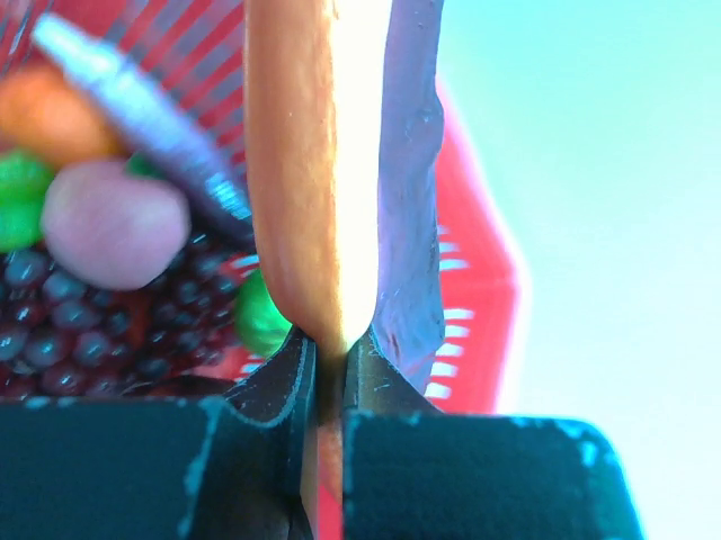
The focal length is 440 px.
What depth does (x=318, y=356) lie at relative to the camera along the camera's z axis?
4.22 inches

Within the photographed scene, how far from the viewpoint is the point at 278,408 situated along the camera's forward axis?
0.073 metres

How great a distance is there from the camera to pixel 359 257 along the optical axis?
0.353 ft

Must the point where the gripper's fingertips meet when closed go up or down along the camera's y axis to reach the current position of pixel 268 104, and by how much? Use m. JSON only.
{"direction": "up", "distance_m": 0.054}

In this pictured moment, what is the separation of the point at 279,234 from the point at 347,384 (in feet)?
0.128

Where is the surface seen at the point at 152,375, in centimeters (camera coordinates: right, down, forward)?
(-13.5, 6.7, 28.7)

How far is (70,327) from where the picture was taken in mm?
239

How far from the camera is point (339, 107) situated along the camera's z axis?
91 millimetres

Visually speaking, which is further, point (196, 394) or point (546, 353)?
point (546, 353)

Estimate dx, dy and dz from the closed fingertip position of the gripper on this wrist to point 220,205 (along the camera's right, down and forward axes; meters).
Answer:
(-0.080, -0.059, 0.122)

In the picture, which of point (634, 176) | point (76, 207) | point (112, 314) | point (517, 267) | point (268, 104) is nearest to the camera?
point (268, 104)

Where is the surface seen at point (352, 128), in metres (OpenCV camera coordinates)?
(-0.001, -0.031, 0.094)

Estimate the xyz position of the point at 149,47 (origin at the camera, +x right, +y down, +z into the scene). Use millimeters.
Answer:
(-117, -126, 244)

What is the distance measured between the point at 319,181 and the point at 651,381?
0.418 meters

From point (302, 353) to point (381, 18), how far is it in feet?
0.252

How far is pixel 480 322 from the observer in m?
0.293

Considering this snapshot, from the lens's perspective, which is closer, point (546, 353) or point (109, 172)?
point (109, 172)

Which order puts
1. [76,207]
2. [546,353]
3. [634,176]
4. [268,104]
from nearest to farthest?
[268,104] → [76,207] → [634,176] → [546,353]

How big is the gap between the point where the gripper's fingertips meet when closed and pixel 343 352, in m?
0.042

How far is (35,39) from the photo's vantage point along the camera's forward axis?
23.0cm

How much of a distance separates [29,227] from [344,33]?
0.801ft

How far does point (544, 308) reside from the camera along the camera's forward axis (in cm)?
40.1

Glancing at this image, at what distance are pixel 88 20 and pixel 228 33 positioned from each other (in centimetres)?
7.3

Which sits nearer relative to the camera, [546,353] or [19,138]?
[19,138]

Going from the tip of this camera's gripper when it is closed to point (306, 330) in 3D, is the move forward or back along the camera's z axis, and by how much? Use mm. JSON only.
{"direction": "back", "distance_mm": 35}

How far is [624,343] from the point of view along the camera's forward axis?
38.5cm

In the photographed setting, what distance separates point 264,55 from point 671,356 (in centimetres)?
41.9
